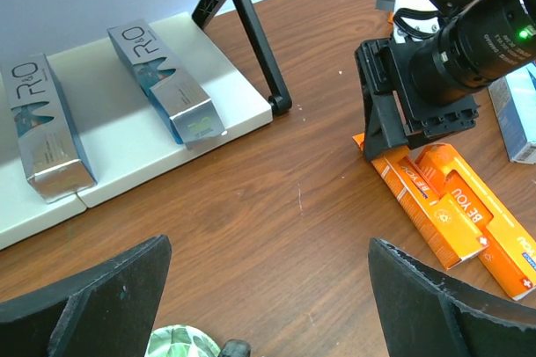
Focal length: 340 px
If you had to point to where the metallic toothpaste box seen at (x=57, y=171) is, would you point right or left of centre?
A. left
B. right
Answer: A
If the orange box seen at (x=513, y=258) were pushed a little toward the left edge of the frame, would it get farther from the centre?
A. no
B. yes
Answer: A
